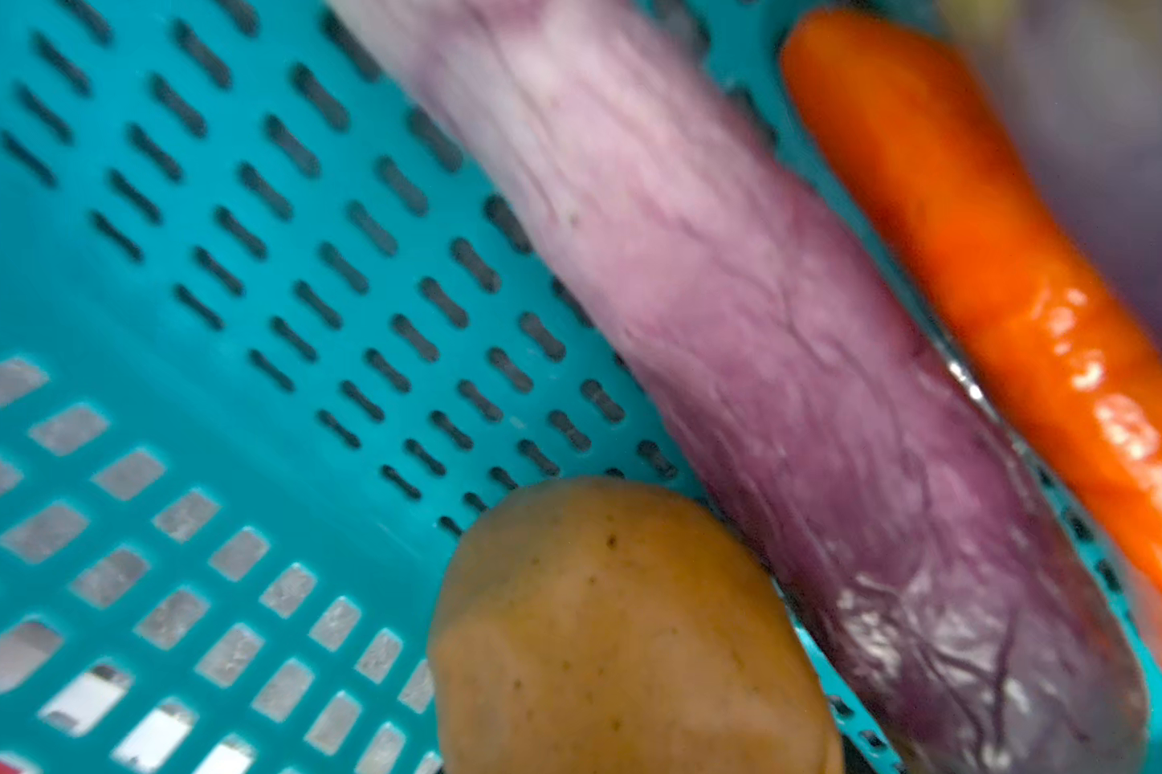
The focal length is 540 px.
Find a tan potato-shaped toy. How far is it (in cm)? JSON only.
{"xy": [624, 659], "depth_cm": 7.0}
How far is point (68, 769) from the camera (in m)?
0.076
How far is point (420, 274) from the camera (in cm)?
9.2
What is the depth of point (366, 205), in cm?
8.8
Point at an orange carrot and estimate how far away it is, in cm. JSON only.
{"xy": [1082, 368], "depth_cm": 6.4}
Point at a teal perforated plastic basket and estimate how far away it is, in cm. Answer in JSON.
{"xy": [122, 242], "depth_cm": 9.5}
